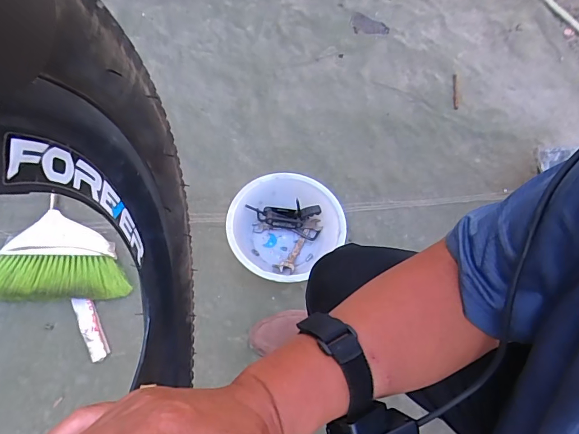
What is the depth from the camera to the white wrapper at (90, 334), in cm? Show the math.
Edge pixels: (80, 298), (102, 360)
Physical size across the line of sight ≈ 13.2 cm
Size in pixels = √((102 - 80)² + (360 - 298)²) = 66 px
Focal length ≈ 400 px
Distance from the camera = focal length · physical size / size in pixels = 400 · 13.2 / 66 = 80.0 cm
